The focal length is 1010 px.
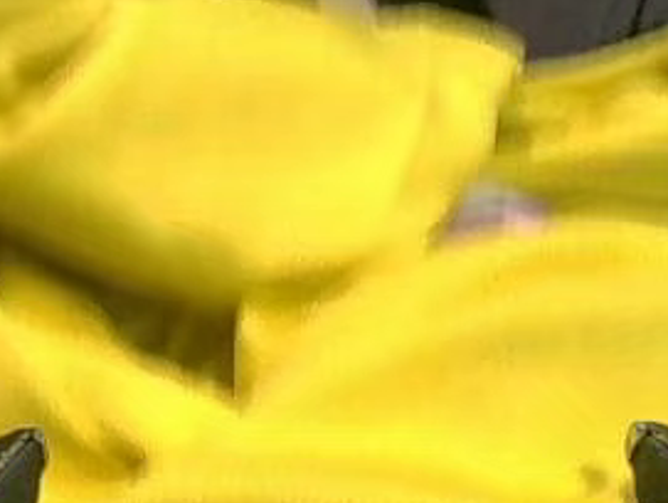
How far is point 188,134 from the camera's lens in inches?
6.85

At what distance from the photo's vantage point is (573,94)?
22.9cm

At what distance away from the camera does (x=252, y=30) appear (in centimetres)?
19.0

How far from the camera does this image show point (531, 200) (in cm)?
20.0

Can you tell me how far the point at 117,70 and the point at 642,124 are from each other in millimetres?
113

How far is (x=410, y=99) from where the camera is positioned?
0.619ft

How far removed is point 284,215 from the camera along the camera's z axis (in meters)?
0.170

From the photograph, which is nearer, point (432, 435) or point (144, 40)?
point (432, 435)

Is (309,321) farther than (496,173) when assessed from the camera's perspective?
No

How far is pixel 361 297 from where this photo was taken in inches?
6.19

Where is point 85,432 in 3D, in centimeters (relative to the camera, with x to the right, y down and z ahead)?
(-3.8, 2.7, 14.8)

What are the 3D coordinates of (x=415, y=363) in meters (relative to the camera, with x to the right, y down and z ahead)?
(0.010, 0.015, 0.136)

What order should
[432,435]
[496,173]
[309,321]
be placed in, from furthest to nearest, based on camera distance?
[496,173], [309,321], [432,435]

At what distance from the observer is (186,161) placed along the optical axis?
0.563ft

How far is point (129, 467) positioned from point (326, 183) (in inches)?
2.32

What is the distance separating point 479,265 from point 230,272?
0.130 feet

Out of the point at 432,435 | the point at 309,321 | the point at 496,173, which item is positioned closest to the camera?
the point at 432,435

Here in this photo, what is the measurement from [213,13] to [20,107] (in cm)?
4.1

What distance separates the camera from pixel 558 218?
0.203 metres

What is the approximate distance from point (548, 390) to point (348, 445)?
0.028 m

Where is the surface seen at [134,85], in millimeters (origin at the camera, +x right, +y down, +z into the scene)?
(-35, -28, 175)

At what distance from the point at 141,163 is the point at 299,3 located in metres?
0.053
